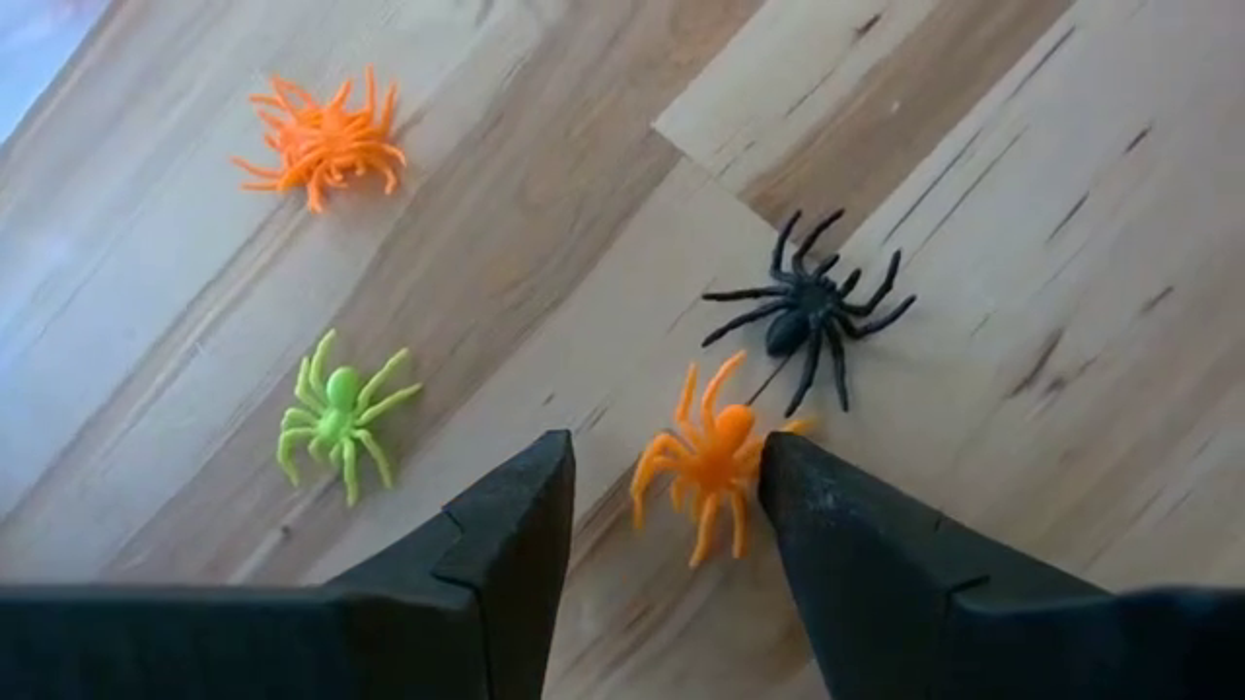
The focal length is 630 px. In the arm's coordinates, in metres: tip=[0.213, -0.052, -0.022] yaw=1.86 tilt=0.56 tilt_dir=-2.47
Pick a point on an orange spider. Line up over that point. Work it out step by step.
Orange spider: pixel (714, 455)
Where the gripper would land: (685, 465)
Error right in the picture ≈ 0.006 m
Error up in the picture ≈ 0.001 m
Picture right, in the arm's axes = (cos(yaw), sin(yaw)) = (cos(1.86), sin(1.86)) = (-0.285, 0.958)
Picture up, in the arm's axes = (-sin(yaw), cos(yaw)) = (-0.958, -0.285)
Move = error right × picture right + error up × picture up = 0.006 × (-0.285, 0.958) + 0.001 × (-0.958, -0.285) = (-0.003, 0.005) m
Goal = tip + move = (0.213, -0.052) + (-0.003, 0.005) = (0.210, -0.047) m
Length of the move = √((-0.003)² + 0.005²) = 0.006 m
Already lined up (within 0.02 m)? 0.006 < 0.02, so yes
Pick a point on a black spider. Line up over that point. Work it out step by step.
Black spider: pixel (819, 312)
Where the gripper would land: (685, 465)
Error right in the picture ≈ 0.024 m
Error up in the picture ≈ 0.026 m
Picture right, in the arm's axes = (cos(yaw), sin(yaw)) = (cos(1.86), sin(1.86)) = (-0.285, 0.958)
Picture up, in the arm's axes = (-sin(yaw), cos(yaw)) = (-0.958, -0.285)
Move = error right × picture right + error up × picture up = 0.024 × (-0.285, 0.958) + 0.026 × (-0.958, -0.285) = (-0.032, 0.016) m
Goal = tip + move = (0.213, -0.052) + (-0.032, 0.016) = (0.181, -0.036) m
Length of the move = √((-0.032)² + 0.016²) = 0.036 m
Already lined up (within 0.02 m)? 0.036 ≥ 0.02, so no
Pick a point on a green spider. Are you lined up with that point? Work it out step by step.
Green spider: pixel (331, 424)
Where the gripper would land: (685, 465)
Error right in the picture ≈ -0.071 m
Error up in the picture ≈ 0.009 m
Picture right, in the arm's axes = (cos(yaw), sin(yaw)) = (cos(1.86), sin(1.86)) = (-0.285, 0.958)
Picture up, in the arm's axes = (-sin(yaw), cos(yaw)) = (-0.958, -0.285)
Move = error right × picture right + error up × picture up = -0.071 × (-0.285, 0.958) + 0.009 × (-0.958, -0.285) = (0.012, -0.071) m
Goal = tip + move = (0.213, -0.052) + (0.012, -0.071) = (0.225, -0.123) m
Length of the move = √(0.012² + (-0.071)²) = 0.072 m
Lined up (within 0.02 m)? 0.072 ≥ 0.02, so no
